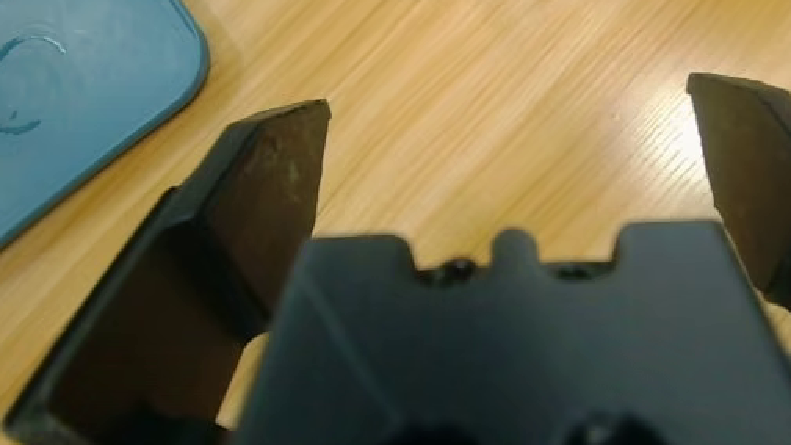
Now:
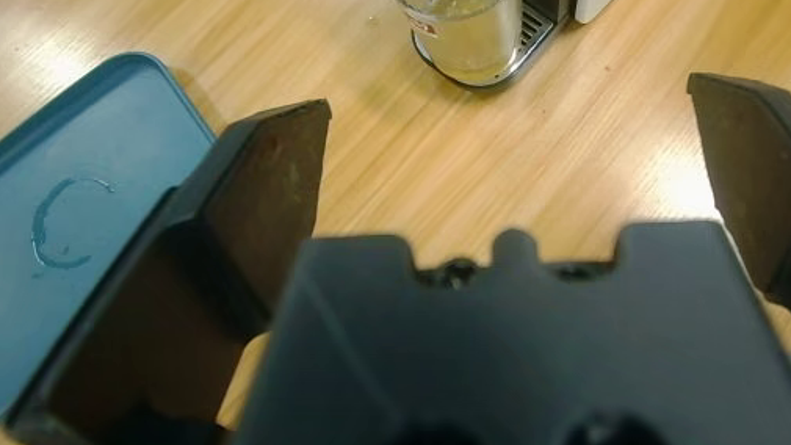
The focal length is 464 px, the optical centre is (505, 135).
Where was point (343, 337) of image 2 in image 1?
on the gripper
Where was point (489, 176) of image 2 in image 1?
[489, 49]
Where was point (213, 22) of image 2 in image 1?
out of view
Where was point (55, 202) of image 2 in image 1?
[4, 64]
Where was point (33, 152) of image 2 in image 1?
out of view
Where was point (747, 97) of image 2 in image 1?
on the gripper
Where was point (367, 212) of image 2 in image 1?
[348, 84]
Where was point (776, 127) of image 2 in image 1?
on the gripper
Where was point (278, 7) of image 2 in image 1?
out of view
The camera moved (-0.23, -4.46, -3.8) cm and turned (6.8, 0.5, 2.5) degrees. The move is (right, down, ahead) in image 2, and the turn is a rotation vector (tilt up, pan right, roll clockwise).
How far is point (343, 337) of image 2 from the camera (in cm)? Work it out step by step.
Same point in image 1: it moves with the camera, so can't triangulate
Depth by eye ≈ 4.8 cm
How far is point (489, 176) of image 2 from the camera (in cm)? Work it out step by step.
Same point in image 1: (489, 49)
Lens distortion: small
With the camera's turn undone = (489, 49) rotated by (-6.8, -0.5, -2.5) degrees = (483, 106)
Parallax in y = 106 − 176 = -70 px
Pixels from centre = 106 − 135 = -29 px
Depth = (focal length × move down − pixels from centre × move ahead) ÷ parallax = (464 × (-4.46) − (-29) × (-3.8)) ÷ (-70) = (-2069.44 − 110.2) ÷ (-70) = -2179.64 ÷ (-70) = 31.1 cm
